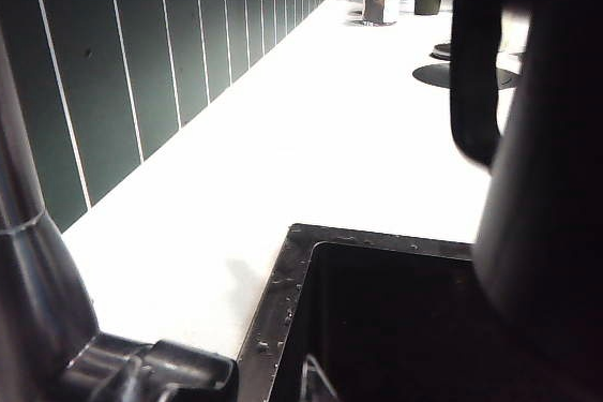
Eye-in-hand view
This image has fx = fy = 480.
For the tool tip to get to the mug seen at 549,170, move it 0.063 m to the right, 0.035 m up and 0.020 m forward.
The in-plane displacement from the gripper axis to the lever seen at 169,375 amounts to 0.024 m to the left and 0.056 m down.
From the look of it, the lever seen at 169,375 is 0.162 m from the camera.
